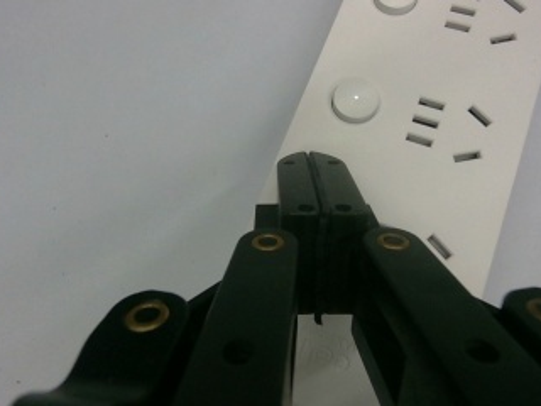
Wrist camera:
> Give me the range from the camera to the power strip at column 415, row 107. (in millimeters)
119 millimeters.
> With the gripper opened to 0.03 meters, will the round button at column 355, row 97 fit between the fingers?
Yes
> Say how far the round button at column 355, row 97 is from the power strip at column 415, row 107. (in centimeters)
It comes to 1.9 centimeters.
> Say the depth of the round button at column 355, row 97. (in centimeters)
Approximately 12.1 centimeters.
